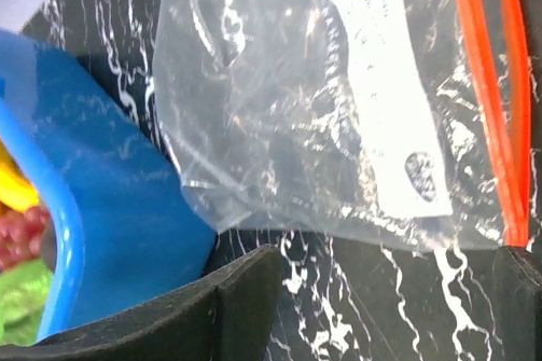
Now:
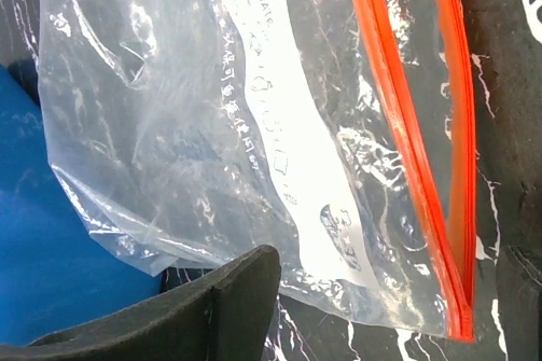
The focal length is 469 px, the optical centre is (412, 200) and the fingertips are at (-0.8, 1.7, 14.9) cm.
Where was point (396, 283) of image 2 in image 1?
[466, 209]
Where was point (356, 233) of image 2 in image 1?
[437, 171]
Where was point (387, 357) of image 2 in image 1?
[430, 297]
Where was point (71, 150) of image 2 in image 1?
[177, 117]
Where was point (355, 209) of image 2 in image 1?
[438, 153]
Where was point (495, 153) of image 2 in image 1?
[538, 127]
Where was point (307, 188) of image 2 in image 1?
[397, 140]
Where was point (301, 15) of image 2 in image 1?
[414, 13]
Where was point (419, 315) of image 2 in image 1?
[481, 233]
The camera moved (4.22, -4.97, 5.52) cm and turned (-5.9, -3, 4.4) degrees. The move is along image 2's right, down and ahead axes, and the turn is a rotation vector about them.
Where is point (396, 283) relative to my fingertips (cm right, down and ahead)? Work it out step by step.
Same point in image 1: (466, 209)
Lens distortion: small
Corrected for the turn = (466, 209) rotated by (5.9, 3, -4.4) degrees = (490, 155)
Parallax in y = 155 − 283 = -128 px
Pixels from centre = 155 − 200 = -45 px
Depth = (focal length × move down − pixels from centre × move ahead) ÷ parallax = (469 × (-4.97) − (-45) × 5.52) ÷ (-128) = (-2330.93 − (-248.4)) ÷ (-128) = -2082.53 ÷ (-128) = 16.3 cm
Right of the camera = (x − centre x) × depth ÷ focal length = (396 − 412) × 16.3 ÷ 469 = -0.6 cm
Down from the camera = (y − centre y) × depth ÷ focal length = (283 − 200) × 16.3 ÷ 469 = 2.9 cm
Offset = (right, down, depth) − fingertips = (-0.6, 2.9, 16.3) − (-0.8, 1.7, 14.9) = (0.2, 1.2, 1.4) cm
Is that point where the fingertips would close? maybe
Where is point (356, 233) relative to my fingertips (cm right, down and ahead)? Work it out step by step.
Same point in image 1: (437, 171)
Lens distortion: small
Corrected for the turn = (437, 171) rotated by (5.9, 3, -4.4) degrees = (458, 119)
Parallax in y = 119 − 233 = -114 px
Pixels from centre = 119 − 200 = -81 px
Depth = (focal length × move down − pixels from centre × move ahead) ÷ parallax = (469 × (-4.97) − (-81) × 5.52) ÷ (-114) = (-2330.93 − (-447.12)) ÷ (-114) = -1883.81 ÷ (-114) = 16.5 cm
Right of the camera = (x − centre x) × depth ÷ focal length = (356 − 412) × 16.5 ÷ 469 = -2.0 cm
Down from the camera = (y − centre y) × depth ÷ focal length = (233 − 200) × 16.5 ÷ 469 = 1.2 cm
Offset = (right, down, depth) − fingertips = (-2.0, 1.2, 16.5) − (-0.8, 1.7, 14.9) = (-1.2, -0.5, 1.6) cm
Is that point where the fingertips would close? maybe
